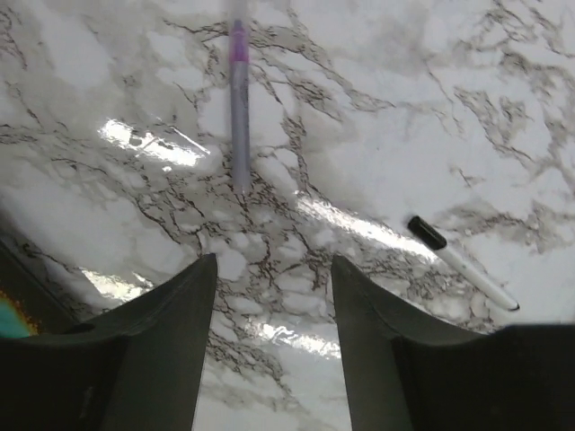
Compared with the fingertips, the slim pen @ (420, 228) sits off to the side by 0.102 metres right.
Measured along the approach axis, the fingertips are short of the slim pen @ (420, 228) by 0.079 metres.
